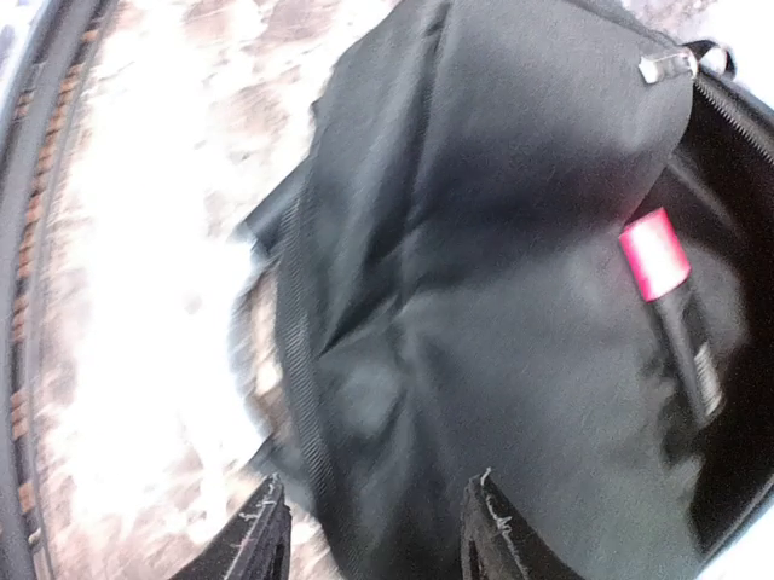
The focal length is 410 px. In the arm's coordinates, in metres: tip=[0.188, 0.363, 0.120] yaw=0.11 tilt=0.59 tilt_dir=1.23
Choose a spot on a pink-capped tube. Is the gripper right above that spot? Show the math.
Pink-capped tube: at (653, 253)
Going straight down, the gripper lands at: (317, 412)
Gap right in the image ≈ 0.126 m
Gap up in the image ≈ 0.071 m
Image right, in the arm's axes = (cos(yaw), sin(yaw)) = (cos(0.11), sin(0.11)) = (0.994, 0.110)
Image up, in the arm's axes = (-sin(yaw), cos(yaw)) = (-0.110, 0.994)
Move = gap right × image right + gap up × image up = 0.126 × (0.994, 0.110) + 0.071 × (-0.110, 0.994) = (0.117, 0.084) m
Goal = tip + move = (0.188, 0.363) + (0.117, 0.084) = (0.305, 0.447) m
Distance to move = √(0.117² + 0.084²) = 0.144 m
Lined up (within 0.02 m)? 0.144 ≥ 0.02, so no
